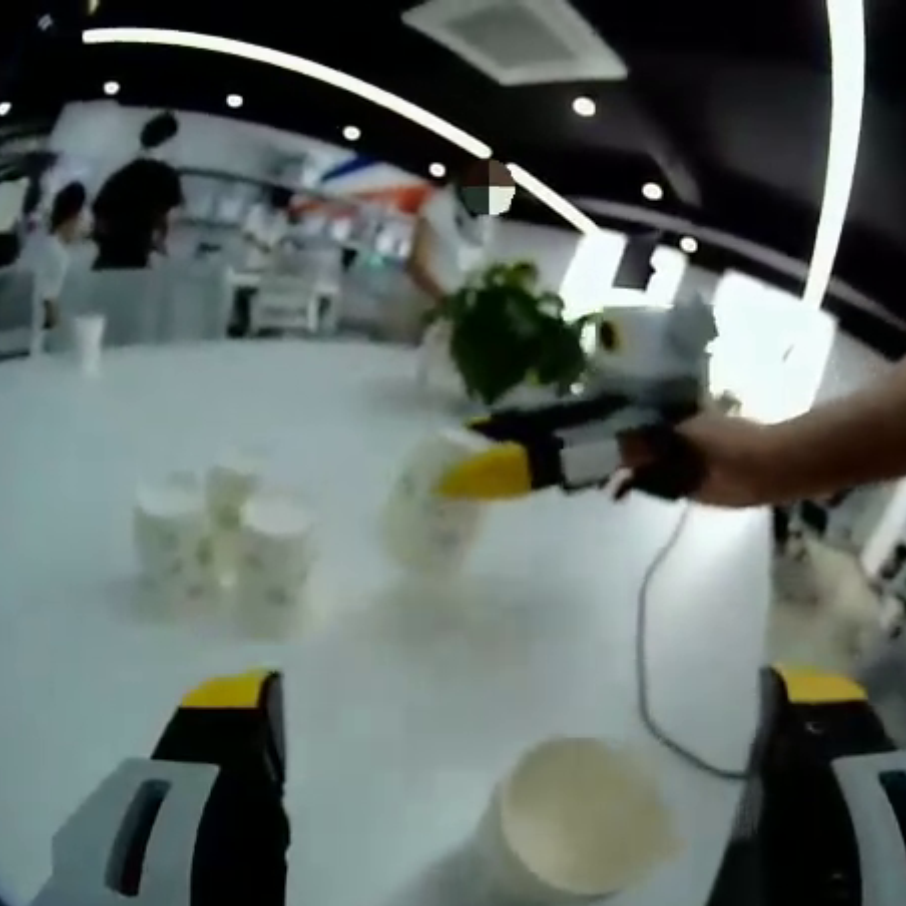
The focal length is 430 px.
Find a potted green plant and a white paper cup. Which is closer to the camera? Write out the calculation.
Potted green plant: pixel (514, 339), depth ≈ 69.3 cm
White paper cup: pixel (429, 530), depth ≈ 24.6 cm
Depths: 24.6 < 69.3
Closer to the camera: white paper cup
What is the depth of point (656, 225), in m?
3.987
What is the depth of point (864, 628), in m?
2.295
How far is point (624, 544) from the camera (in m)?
0.555
